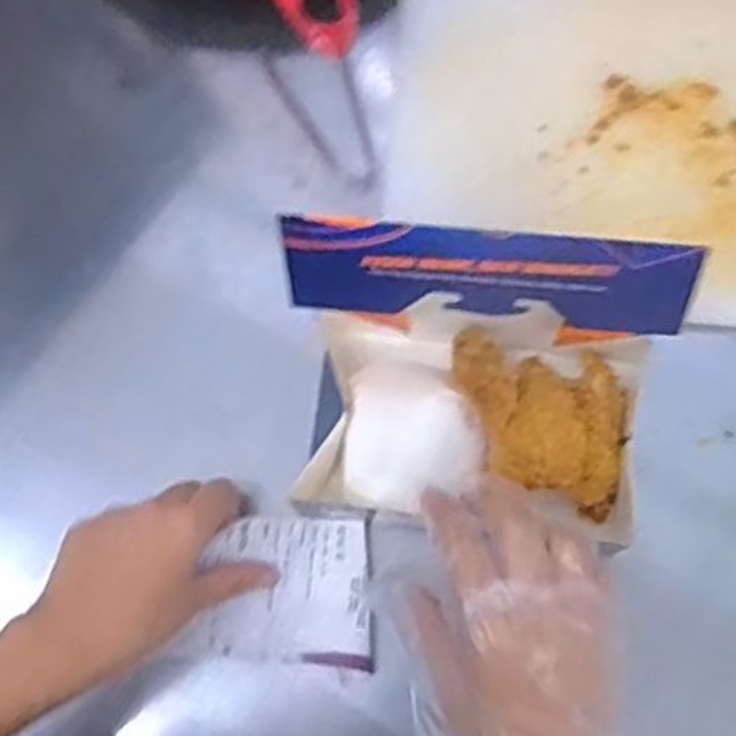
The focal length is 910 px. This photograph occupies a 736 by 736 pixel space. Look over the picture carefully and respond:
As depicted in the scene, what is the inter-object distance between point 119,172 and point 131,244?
0.300ft

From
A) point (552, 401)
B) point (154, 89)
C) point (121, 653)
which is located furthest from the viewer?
point (154, 89)

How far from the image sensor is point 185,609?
449 millimetres

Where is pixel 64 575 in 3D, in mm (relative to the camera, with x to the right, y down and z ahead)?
(-137, 96, 426)

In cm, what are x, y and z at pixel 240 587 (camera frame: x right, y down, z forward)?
(-6.6, 11.6, 48.4)

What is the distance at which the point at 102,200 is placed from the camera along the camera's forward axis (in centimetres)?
122.6

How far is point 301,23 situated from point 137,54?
719 mm

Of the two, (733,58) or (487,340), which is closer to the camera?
(487,340)

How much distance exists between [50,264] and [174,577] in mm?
885

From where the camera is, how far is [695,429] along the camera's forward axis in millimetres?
500

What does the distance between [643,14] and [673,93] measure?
56 mm

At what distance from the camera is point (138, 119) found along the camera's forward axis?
47.00 inches

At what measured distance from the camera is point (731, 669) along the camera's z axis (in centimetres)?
49.9

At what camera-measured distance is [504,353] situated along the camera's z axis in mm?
493

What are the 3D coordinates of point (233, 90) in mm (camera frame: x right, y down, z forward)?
(-162, -341, 1191)

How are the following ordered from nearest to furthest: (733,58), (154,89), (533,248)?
1. (533,248)
2. (733,58)
3. (154,89)

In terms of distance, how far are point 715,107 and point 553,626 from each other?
348 millimetres

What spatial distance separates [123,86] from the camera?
1172mm

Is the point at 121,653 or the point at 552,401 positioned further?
the point at 552,401

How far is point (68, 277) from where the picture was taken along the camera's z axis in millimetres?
1242

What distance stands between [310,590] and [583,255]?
9.21 inches

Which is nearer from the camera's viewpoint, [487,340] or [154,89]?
[487,340]

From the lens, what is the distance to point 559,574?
1.211 feet
